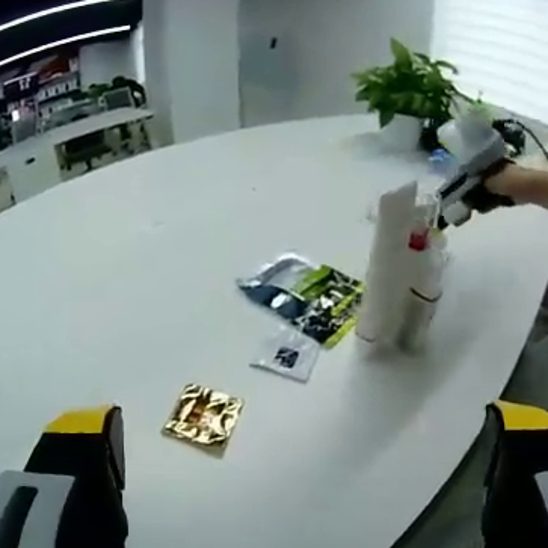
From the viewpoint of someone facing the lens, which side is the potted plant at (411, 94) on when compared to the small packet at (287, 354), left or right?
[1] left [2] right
1
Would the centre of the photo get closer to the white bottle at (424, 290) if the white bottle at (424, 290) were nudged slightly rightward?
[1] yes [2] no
2
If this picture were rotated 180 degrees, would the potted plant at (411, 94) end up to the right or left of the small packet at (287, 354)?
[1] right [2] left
2
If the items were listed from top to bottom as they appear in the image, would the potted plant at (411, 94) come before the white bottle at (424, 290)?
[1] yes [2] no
1
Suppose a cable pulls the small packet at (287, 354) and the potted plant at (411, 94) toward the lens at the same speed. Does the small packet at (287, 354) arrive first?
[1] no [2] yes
2
